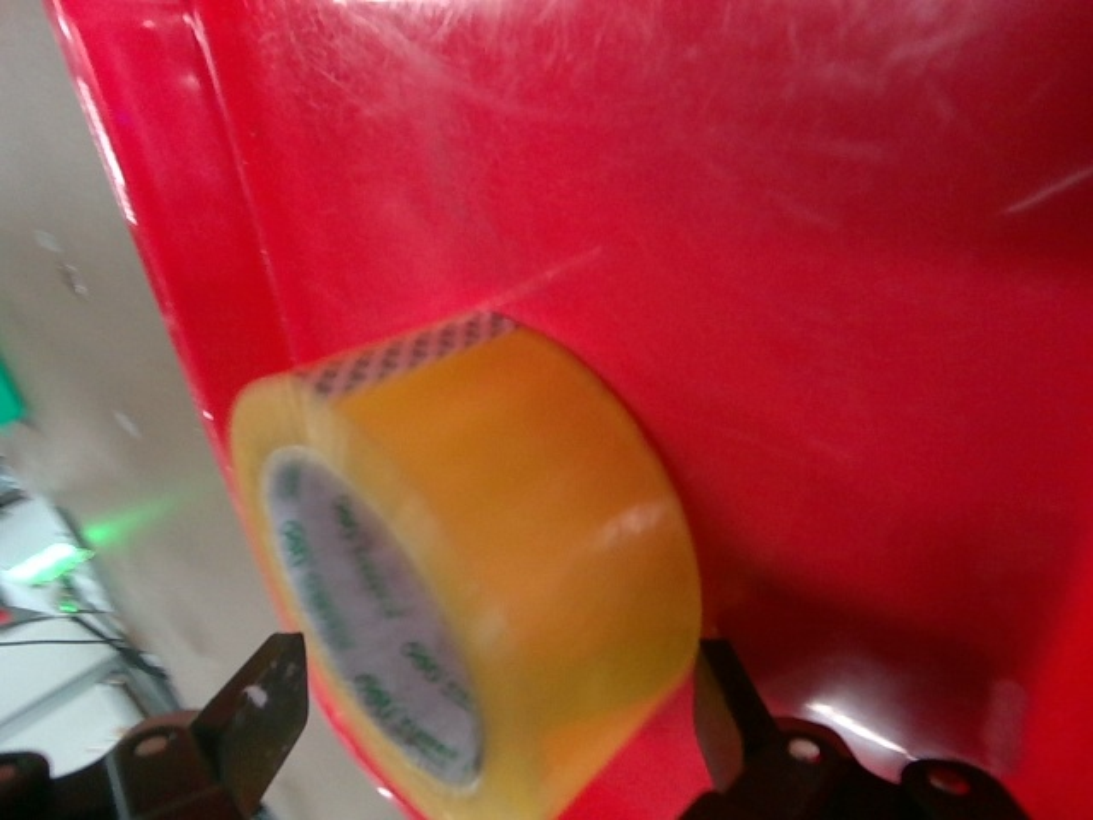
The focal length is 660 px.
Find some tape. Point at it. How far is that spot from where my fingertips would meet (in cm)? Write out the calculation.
Where the fingertips would meet: at (507, 653), depth ≈ 16.4 cm
Tape: at (511, 564), depth ≈ 10.7 cm
Ahead = object depth - fingertip depth = 10.7 - 16.4 = -5.7 cm
Right of the fingertips ≈ 0.4 cm
Down from the fingertips ≈ -3.5 cm
Distance = √(ahead² + right² + down²) = √((-5.7)² + 0.4² + (-3.5)²) = 6.7 cm
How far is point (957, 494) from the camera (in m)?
0.097
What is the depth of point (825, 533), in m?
0.115
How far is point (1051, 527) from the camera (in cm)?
9.0
